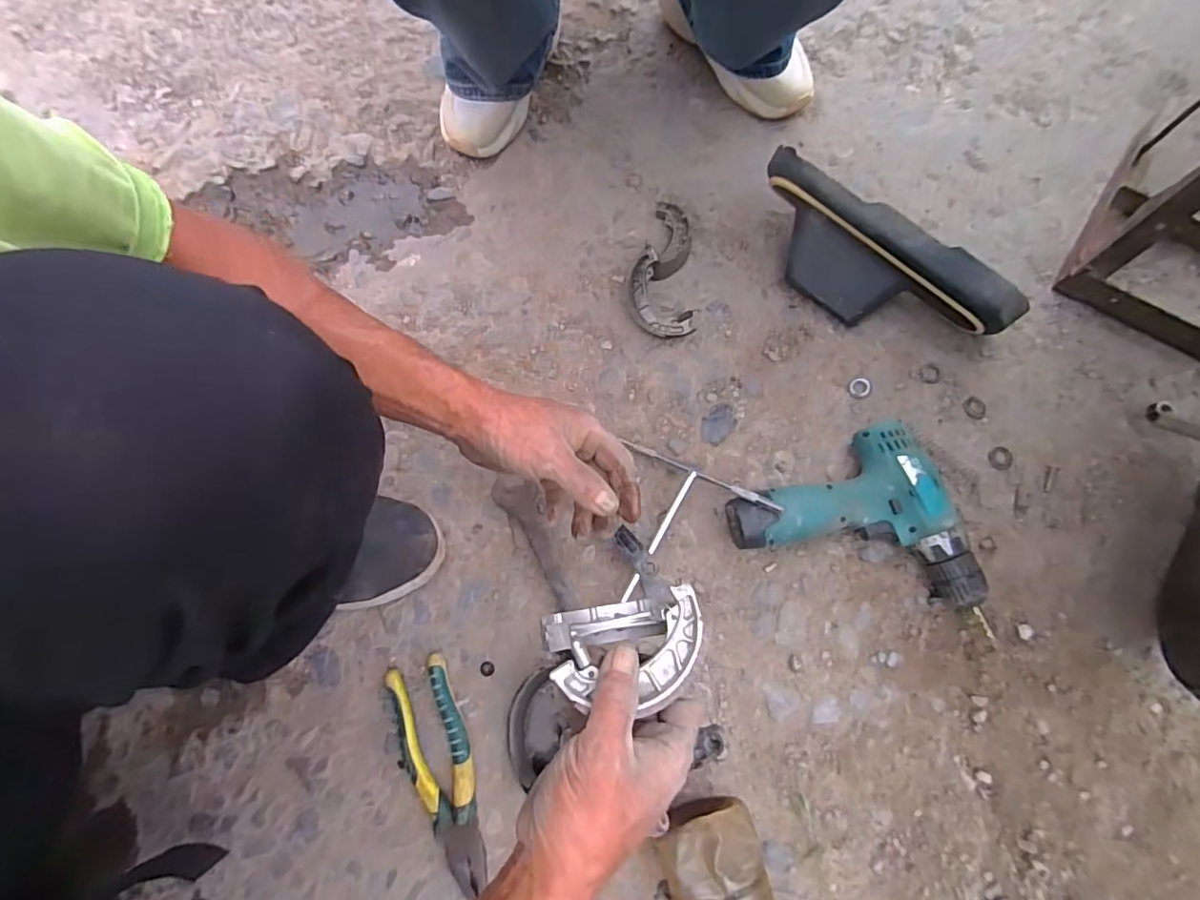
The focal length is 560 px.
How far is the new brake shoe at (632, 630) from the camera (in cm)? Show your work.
Edge pixels: (542, 637), (703, 637)
Actual size across the line of sight: about 9.9 cm
Apparent size = 703 - 542 = 161 px
Depth = focal length * actual size / apparent size = 560 * 9.9 / 161 = 34.4 cm
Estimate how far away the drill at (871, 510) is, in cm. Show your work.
Edge pixels: (727, 502), (987, 597)
Actual size across the line of sight: about 25.6 cm
Apparent size = sqrt((987 - 727)^2 + (597 - 502)^2) = 277 px
Depth = focal length * actual size / apparent size = 560 * 25.6 / 277 = 51.8 cm
